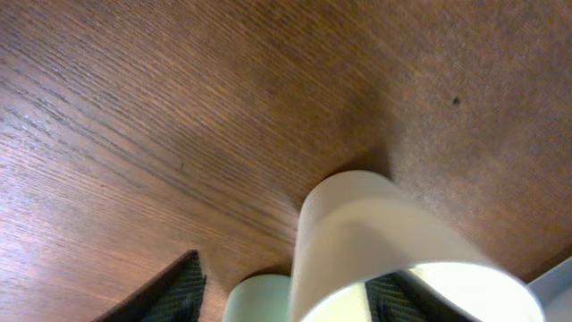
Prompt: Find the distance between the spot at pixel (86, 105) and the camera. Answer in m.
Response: approx. 0.129 m

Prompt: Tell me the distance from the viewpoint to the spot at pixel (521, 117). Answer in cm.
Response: approx. 14.5 cm

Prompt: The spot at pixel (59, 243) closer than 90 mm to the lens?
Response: no

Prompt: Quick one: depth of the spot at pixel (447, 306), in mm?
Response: approx. 59 mm

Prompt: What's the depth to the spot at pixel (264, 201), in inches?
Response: approx. 6.4 in

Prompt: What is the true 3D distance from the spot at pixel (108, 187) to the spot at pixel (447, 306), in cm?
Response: approx. 15.8 cm

